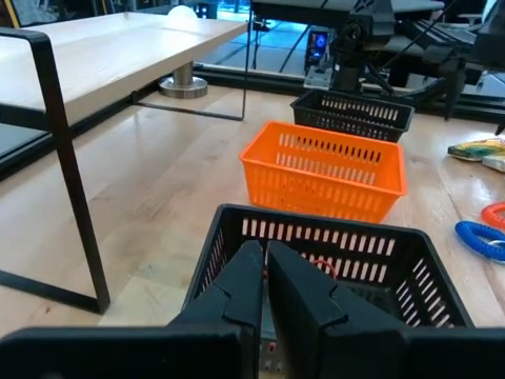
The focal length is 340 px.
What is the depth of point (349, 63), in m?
0.639
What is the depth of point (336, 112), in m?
0.557
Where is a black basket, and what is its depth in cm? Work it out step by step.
Position in the image: (314, 115)
Edge pixels: (291, 103), (408, 125)
Apparent size = √((408 - 291)² + (125 - 103)²) = 119 px
Actual size ≈ 16.8 cm
Depth = focal length × actual size / apparent size = 340 × 16.8 / 119 = 48.0 cm
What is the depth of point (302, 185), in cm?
31.9
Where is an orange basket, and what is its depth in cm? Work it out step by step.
Position in the image: (348, 185)
Edge pixels: (240, 159), (406, 188)
Apparent size = √((406 - 240)² + (188 - 159)²) = 169 px
Actual size ≈ 14.9 cm
Depth = focal length × actual size / apparent size = 340 × 14.9 / 169 = 30.0 cm
